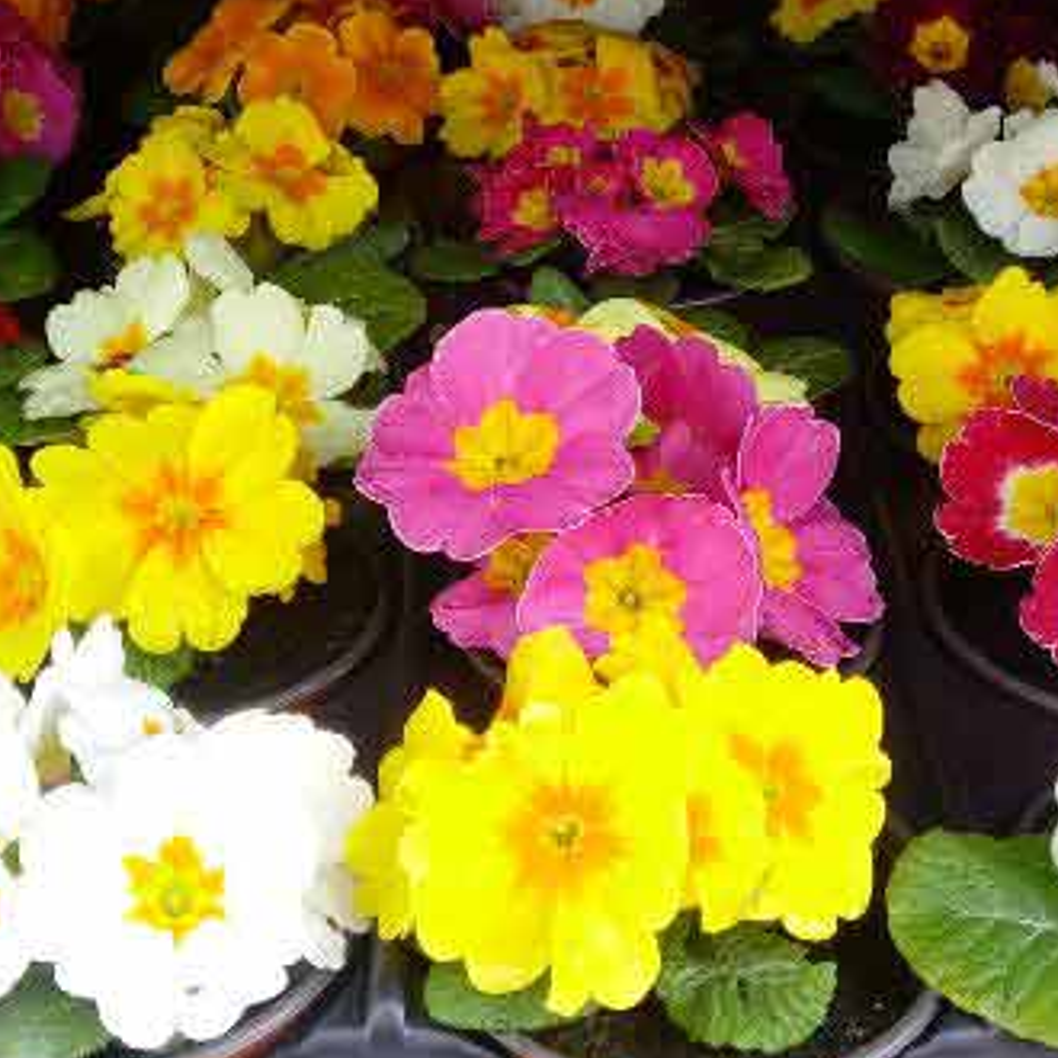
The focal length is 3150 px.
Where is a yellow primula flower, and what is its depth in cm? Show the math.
Location: (190, 511)
Edges: (88, 421), (286, 591)
Apparent size = √((286 - 88)² + (591 - 421)²) = 261 px
Real size ≈ 5.8 cm
Distance from the camera = focal length · real size / apparent size = 3150 · 5.8 / 261 = 70.0 cm
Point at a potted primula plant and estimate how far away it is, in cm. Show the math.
Location: (620, 495)
Edges: (376, 418), (870, 565)
Apparent size = √((870 - 376)² + (565 - 418)²) = 515 px
Real size ≈ 11.3 cm
Distance from the camera = focal length · real size / apparent size = 3150 · 11.3 / 515 = 69.1 cm
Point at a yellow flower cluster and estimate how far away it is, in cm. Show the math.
Location: (623, 815)
Edges: (354, 867), (886, 764)
Apparent size = √((886 - 354)² + (867 - 764)²) = 542 px
Real size ≈ 10.5 cm
Distance from the camera = focal length · real size / apparent size = 3150 · 10.5 / 542 = 61.0 cm
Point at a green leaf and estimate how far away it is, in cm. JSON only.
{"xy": [1024, 947], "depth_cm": 63.5}
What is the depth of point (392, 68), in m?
0.946
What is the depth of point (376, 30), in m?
0.945
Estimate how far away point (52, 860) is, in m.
0.610
